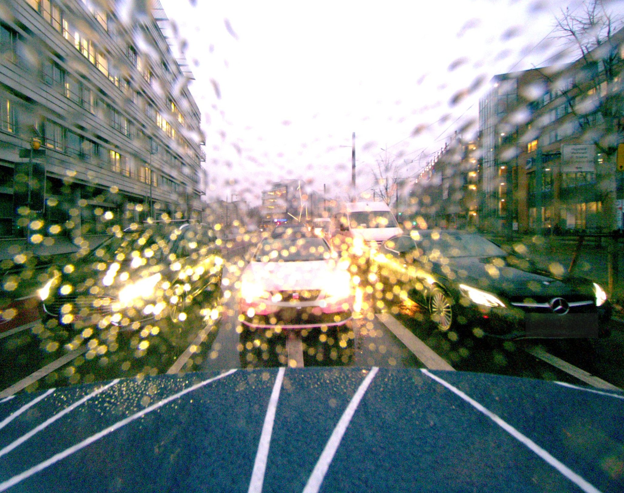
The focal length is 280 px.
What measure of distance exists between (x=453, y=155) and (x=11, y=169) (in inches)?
3302

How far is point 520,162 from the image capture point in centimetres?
5346

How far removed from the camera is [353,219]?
11843 mm

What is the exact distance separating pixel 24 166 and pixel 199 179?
37.0m

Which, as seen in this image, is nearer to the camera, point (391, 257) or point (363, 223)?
point (391, 257)

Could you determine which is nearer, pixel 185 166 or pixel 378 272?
pixel 378 272

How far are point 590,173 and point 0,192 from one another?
36.4 metres

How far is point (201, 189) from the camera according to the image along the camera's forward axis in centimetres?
4612

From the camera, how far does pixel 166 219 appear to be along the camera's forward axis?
31.8m

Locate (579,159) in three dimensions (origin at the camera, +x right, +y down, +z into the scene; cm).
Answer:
(1941, -648, 2219)

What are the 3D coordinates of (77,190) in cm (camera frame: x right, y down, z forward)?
(-1442, -337, 1529)

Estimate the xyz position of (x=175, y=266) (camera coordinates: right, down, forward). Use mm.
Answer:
(-2435, 348, 4698)

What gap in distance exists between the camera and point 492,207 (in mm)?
57202

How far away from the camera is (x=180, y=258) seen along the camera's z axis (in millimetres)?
4832

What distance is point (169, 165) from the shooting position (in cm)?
2951

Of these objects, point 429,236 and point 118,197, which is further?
point 429,236

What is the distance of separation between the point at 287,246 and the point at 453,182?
81.0 m

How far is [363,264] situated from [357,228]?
145 cm

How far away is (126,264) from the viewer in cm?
552

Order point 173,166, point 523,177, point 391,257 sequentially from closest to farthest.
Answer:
point 391,257 < point 173,166 < point 523,177

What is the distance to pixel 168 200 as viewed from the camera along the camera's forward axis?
2953 centimetres

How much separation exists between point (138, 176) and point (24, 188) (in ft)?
44.7

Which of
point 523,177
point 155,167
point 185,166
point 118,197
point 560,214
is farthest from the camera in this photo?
point 523,177
